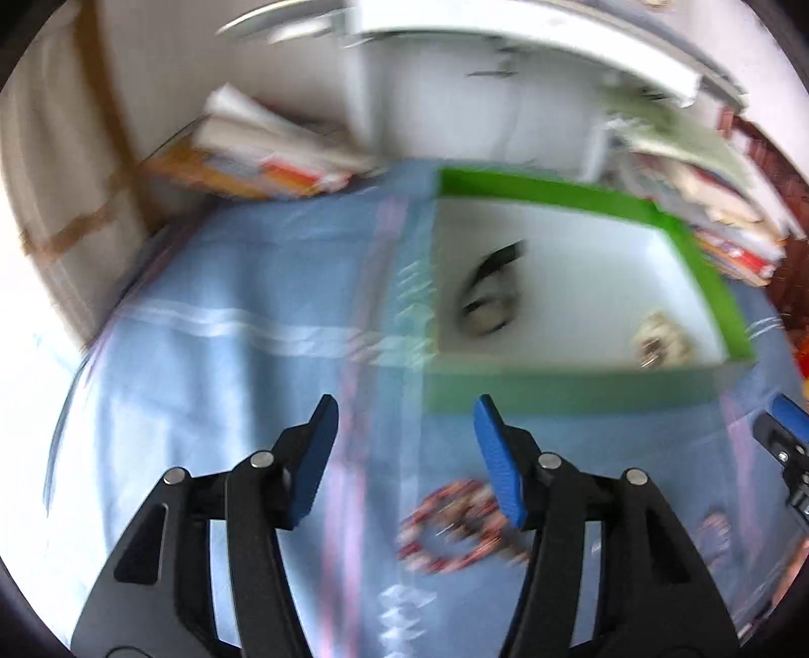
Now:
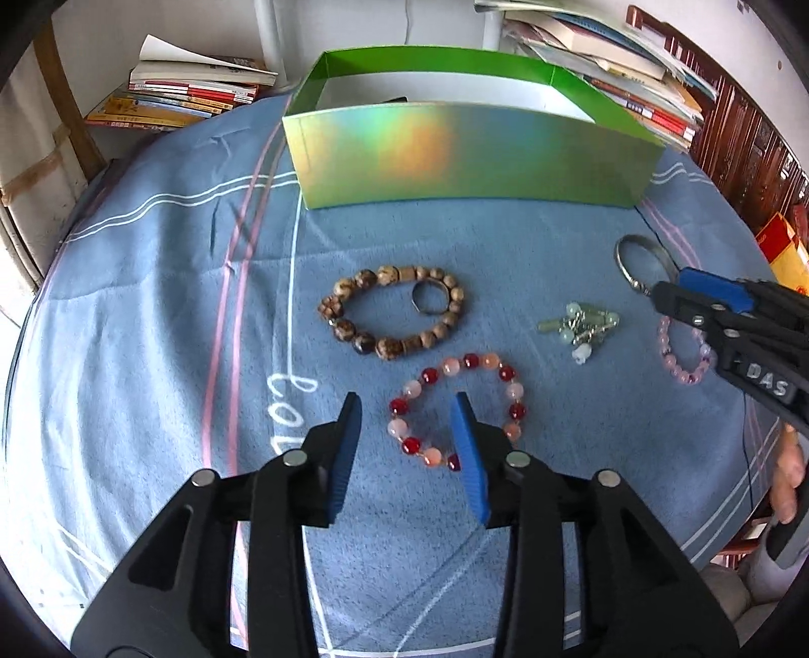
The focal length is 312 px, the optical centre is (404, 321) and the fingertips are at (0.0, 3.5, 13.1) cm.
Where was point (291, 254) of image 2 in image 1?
[411, 470]
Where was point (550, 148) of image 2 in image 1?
[651, 386]
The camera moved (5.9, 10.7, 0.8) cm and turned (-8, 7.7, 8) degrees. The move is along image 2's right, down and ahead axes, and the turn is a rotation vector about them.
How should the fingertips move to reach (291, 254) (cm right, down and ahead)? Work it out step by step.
In image 1: (411, 470)
Lens distortion: too large to triangulate
Depth ≈ 17.9 cm
Right of the camera ≈ -6.9 cm
Down from the camera ≈ -4.1 cm
Offset = (right, down, depth) - fingertips = (-6.9, -4.1, 17.9) - (0.0, 3.5, 13.1) = (-6.9, -7.6, 4.8) cm
Between the fingers? no
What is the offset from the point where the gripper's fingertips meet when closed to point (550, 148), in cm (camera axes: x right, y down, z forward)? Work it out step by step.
In image 1: (651, 386)
Lens distortion: too large to triangulate
Depth ≈ 16.2 cm
Right of the camera ≈ 9.4 cm
Down from the camera ≈ -11.1 cm
Offset = (right, down, depth) - fingertips = (9.4, -11.1, 16.2) - (0.0, 3.5, 13.1) = (9.4, -14.6, 3.1) cm
Between the fingers? no
